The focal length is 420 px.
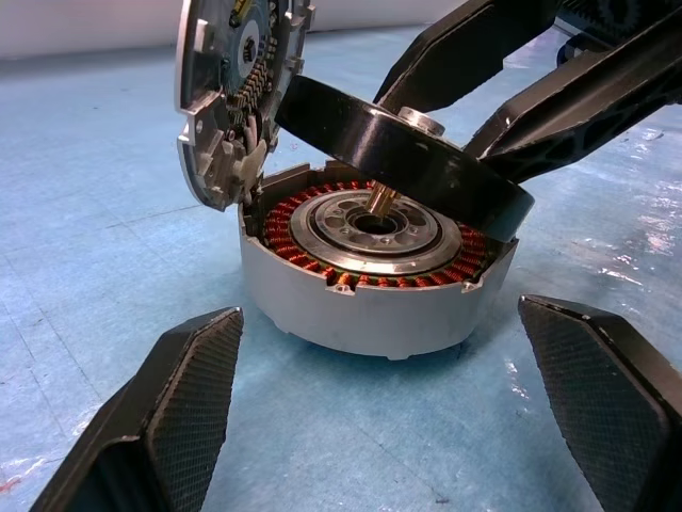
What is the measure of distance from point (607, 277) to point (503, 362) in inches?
2.93

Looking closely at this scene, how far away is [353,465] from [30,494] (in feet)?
0.246

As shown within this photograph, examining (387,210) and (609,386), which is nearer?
(609,386)

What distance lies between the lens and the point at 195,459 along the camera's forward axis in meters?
0.074

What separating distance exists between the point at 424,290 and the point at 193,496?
6.6 centimetres

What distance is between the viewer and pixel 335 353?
0.132m

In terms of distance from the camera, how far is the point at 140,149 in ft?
0.825

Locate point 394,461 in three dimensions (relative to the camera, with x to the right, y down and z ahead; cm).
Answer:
(1.4, 5.1, 10.5)

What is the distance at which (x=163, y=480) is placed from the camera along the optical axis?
2.50 inches

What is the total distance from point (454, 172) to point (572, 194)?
0.565ft

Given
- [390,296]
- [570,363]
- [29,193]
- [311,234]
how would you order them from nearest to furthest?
[570,363] < [390,296] < [311,234] < [29,193]

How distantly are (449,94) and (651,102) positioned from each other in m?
0.062

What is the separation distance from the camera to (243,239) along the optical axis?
0.400 ft

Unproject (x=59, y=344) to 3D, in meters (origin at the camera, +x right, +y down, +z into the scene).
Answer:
(-0.088, 0.027, 0.130)

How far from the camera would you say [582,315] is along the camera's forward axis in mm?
75

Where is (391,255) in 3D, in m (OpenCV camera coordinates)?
(0.015, -0.001, 0.124)

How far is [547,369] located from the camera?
9.1 centimetres

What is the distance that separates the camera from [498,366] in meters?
0.130

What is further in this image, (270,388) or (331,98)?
(270,388)

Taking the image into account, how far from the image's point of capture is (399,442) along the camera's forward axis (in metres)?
0.109

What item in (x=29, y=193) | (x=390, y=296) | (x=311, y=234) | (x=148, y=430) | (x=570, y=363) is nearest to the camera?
(x=148, y=430)

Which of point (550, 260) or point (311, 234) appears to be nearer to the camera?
point (311, 234)

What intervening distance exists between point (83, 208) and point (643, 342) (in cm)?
21.4
